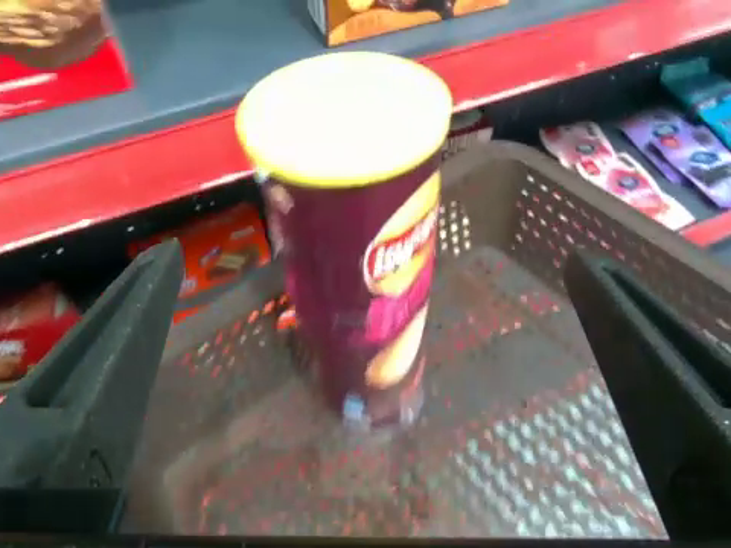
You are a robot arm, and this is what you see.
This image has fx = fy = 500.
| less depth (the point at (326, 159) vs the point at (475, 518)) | point at (326, 159) |
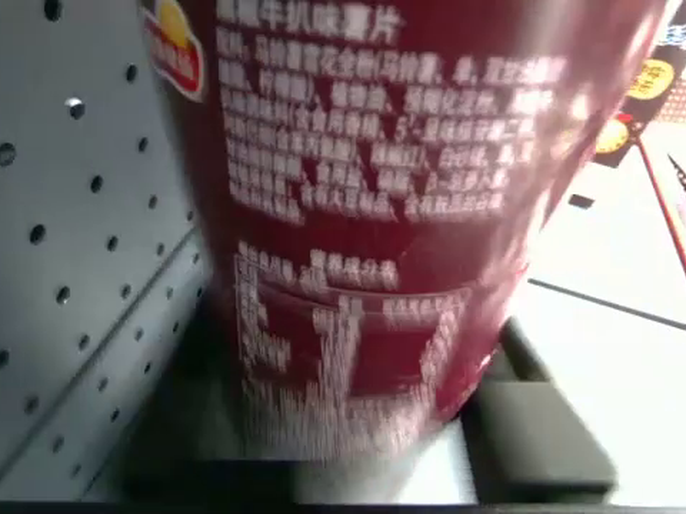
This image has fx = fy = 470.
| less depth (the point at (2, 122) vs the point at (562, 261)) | point at (2, 122) |
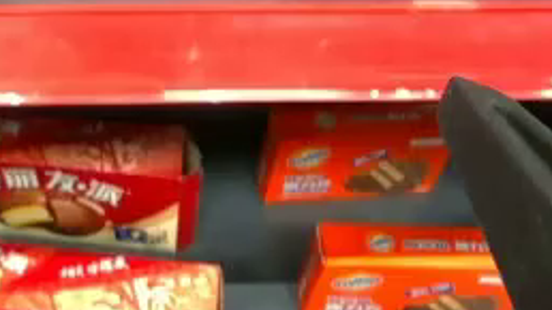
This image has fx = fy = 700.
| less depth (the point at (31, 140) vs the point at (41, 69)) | point at (41, 69) |
